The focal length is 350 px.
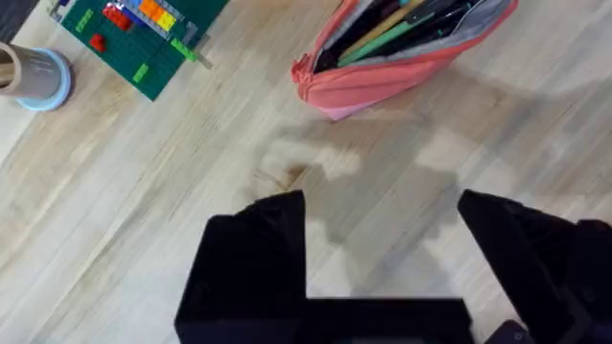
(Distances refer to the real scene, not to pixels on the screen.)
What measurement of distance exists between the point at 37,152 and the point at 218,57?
10.70 inches

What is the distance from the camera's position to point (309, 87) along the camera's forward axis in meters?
0.35

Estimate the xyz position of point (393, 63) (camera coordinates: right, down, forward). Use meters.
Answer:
(0.085, -0.106, 0.329)

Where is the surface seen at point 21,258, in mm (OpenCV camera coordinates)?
(-376, 111, 464)

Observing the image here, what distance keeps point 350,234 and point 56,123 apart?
15.84 inches

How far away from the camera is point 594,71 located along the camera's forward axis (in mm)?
378

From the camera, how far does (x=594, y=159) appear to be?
381 millimetres

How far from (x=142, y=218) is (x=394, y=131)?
1.081 feet

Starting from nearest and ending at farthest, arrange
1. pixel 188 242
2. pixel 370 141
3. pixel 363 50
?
1. pixel 363 50
2. pixel 370 141
3. pixel 188 242

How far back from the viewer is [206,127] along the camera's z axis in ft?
1.41

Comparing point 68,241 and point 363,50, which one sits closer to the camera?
point 363,50

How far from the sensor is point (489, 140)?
1.289ft

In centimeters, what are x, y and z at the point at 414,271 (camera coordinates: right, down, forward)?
(13.0, 11.3, 40.7)

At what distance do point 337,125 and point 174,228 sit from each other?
0.786 ft

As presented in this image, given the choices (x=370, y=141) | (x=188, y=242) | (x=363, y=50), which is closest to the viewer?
(x=363, y=50)

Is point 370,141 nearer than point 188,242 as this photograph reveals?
Yes

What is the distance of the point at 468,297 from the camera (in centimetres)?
40.1

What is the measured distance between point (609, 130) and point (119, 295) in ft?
2.00

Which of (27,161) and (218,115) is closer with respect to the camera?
(218,115)

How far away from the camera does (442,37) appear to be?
36.2 cm

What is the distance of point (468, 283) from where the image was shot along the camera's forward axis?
1.314 ft

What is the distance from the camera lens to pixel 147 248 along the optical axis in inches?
17.45

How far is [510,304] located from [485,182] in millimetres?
143
